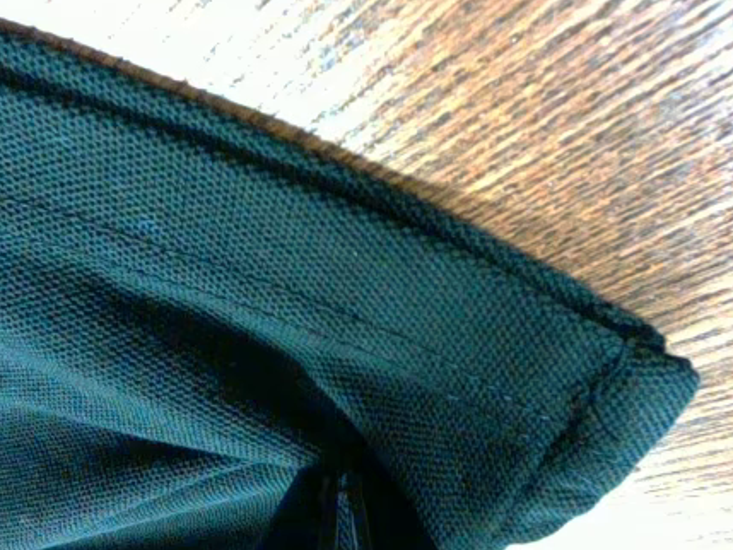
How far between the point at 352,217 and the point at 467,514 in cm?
5.0

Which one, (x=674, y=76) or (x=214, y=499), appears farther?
(x=214, y=499)

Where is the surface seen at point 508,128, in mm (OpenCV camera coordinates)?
(14, -15, 56)

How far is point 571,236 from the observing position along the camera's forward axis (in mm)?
62

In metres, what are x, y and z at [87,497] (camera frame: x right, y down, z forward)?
(-0.049, 0.039, 0.096)

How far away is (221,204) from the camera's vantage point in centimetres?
6.3

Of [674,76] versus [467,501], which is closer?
[674,76]

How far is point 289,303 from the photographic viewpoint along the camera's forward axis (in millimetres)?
70

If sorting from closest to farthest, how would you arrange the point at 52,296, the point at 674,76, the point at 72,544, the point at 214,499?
1. the point at 674,76
2. the point at 52,296
3. the point at 214,499
4. the point at 72,544

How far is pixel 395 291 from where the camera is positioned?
0.218 feet

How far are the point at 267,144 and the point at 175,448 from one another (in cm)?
5.6

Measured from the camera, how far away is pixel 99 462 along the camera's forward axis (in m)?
0.094

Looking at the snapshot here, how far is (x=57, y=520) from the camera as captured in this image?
9.9cm

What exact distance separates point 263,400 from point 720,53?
0.067 metres

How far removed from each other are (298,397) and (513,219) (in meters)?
0.040

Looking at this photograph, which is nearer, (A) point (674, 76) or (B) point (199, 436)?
(A) point (674, 76)

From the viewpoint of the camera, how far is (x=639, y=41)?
1.93 inches

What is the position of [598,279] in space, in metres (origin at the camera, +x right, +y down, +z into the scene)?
(0.027, 0.000, 0.065)

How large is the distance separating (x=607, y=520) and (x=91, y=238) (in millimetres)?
91

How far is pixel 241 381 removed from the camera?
78 millimetres

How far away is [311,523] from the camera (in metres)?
0.065

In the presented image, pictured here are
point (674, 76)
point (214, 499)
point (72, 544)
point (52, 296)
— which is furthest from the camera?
point (72, 544)

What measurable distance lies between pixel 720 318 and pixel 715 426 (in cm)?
2.0
